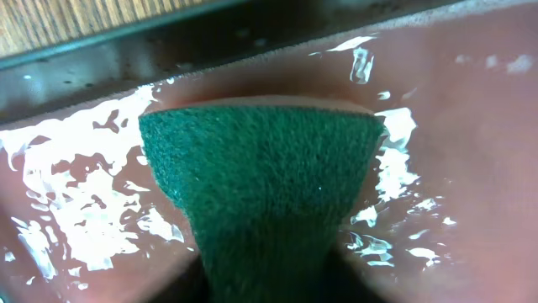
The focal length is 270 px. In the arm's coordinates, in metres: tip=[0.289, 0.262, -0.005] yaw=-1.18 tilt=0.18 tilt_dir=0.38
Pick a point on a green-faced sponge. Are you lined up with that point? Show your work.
Green-faced sponge: pixel (261, 167)
Going straight down, the gripper lands at: (267, 249)
Error right in the image ≈ -0.001 m
Error up in the image ≈ 0.038 m
Image right, in the arm's axes = (cos(yaw), sin(yaw)) = (cos(-1.18), sin(-1.18)) = (0.381, -0.925)
Image up, in the arm's axes = (-sin(yaw), cos(yaw)) = (0.925, 0.381)
Move = error right · image right + error up · image up = -0.001 · (0.381, -0.925) + 0.038 · (0.925, 0.381) = (0.035, 0.015) m
Target = tip + move = (0.289, 0.262) + (0.035, 0.015) = (0.324, 0.277) m
Length of the move = √(0.035² + 0.015²) = 0.038 m
Lined up (within 0.02 m)? 0.038 ≥ 0.02, so no
